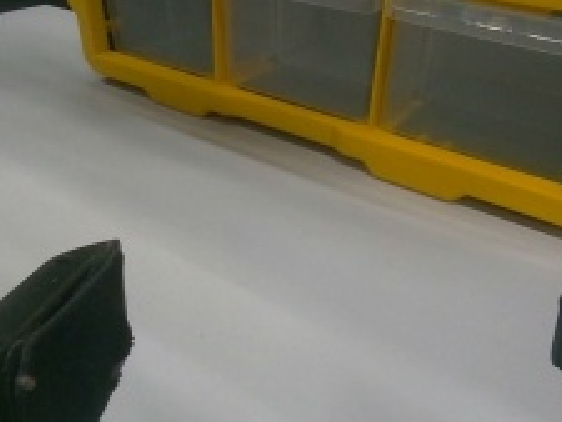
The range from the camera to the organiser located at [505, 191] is 11.3 inches.
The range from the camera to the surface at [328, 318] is 9.1 inches.
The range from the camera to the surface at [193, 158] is 13.7 inches.
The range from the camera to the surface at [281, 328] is 8.9 inches.
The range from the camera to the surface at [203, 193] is 12.4 inches.
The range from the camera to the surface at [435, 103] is 12.0 inches.
